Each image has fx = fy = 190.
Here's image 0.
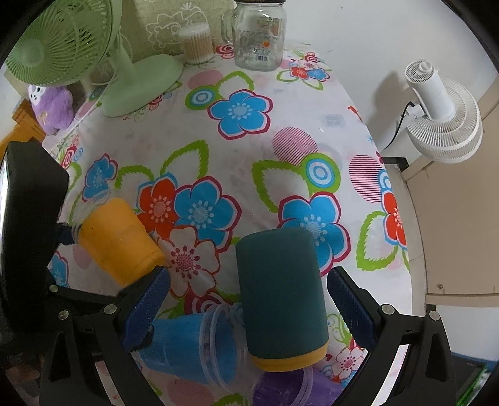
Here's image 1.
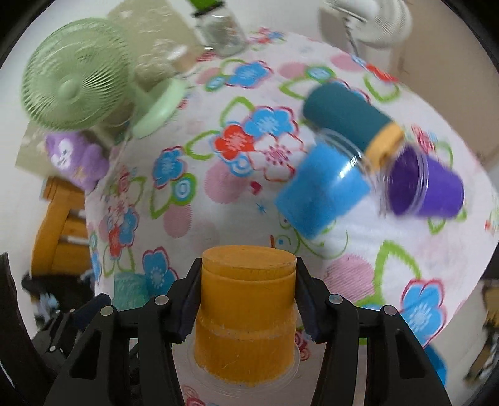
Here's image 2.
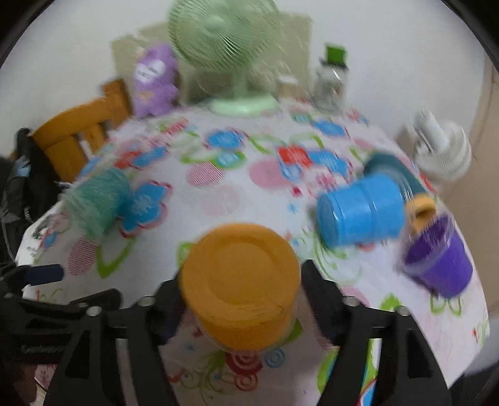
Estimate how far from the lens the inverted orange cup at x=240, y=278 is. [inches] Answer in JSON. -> {"estimate_in": 3.2}
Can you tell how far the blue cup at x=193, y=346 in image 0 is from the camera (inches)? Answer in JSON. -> {"estimate_in": 4.0}
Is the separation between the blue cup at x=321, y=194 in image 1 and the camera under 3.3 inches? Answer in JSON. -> {"estimate": false}
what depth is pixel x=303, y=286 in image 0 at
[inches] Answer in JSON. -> {"estimate_in": 4.8}
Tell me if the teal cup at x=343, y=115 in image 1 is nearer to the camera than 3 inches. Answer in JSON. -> {"estimate": false}
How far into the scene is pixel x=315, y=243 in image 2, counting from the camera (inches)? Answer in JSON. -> {"estimate_in": 7.0}
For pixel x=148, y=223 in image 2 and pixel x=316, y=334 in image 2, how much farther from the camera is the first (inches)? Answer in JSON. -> {"estimate_in": 3.0}
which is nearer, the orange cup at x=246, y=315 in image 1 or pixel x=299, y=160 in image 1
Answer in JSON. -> {"estimate": "orange cup at x=246, y=315 in image 1"}
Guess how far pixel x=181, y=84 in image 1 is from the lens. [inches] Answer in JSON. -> {"estimate_in": 13.5}
